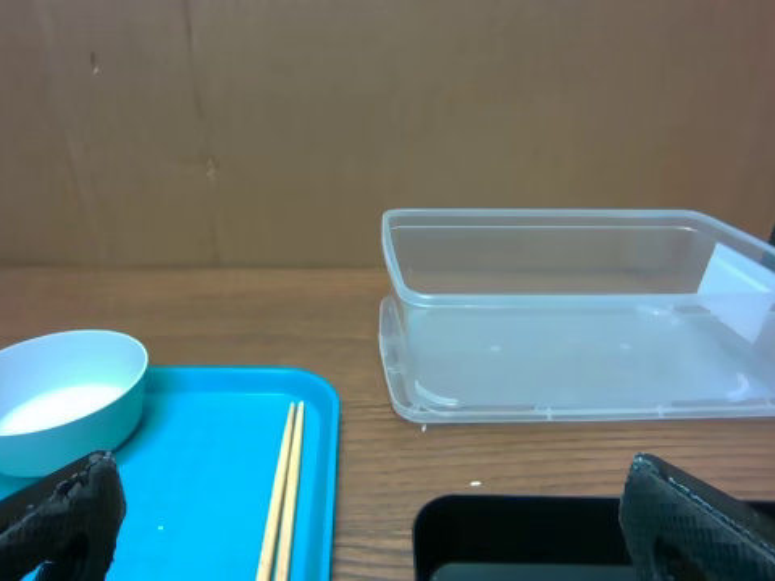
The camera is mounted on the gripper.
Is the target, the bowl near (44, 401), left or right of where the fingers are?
left

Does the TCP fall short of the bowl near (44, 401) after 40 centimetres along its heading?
no

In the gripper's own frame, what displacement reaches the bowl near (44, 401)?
24.5 centimetres left, 16.7 centimetres down, 24.5 centimetres forward

